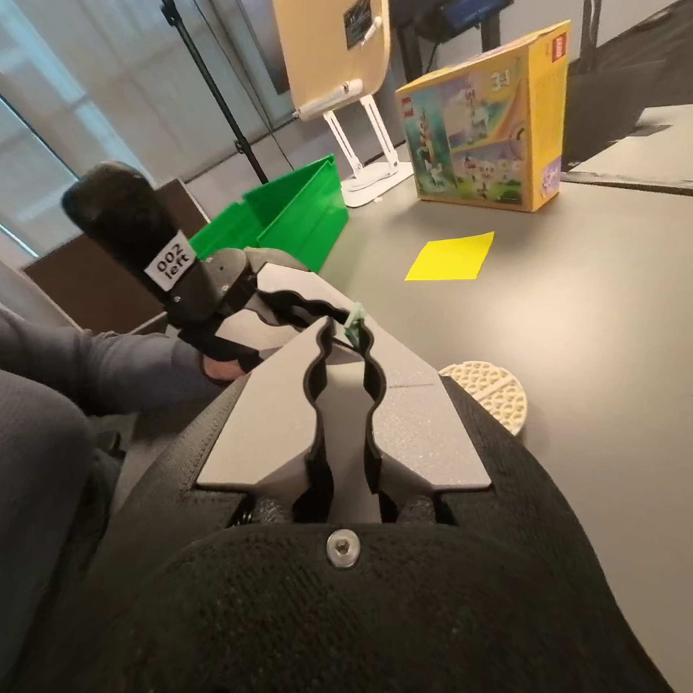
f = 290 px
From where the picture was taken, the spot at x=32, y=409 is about 22.9 centimetres away.
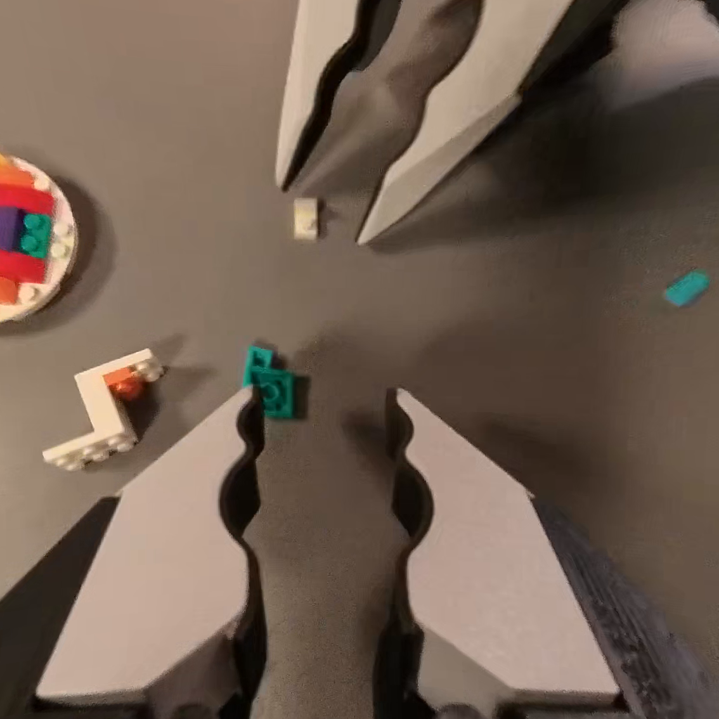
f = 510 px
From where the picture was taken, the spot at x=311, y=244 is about 20.1 centimetres away.
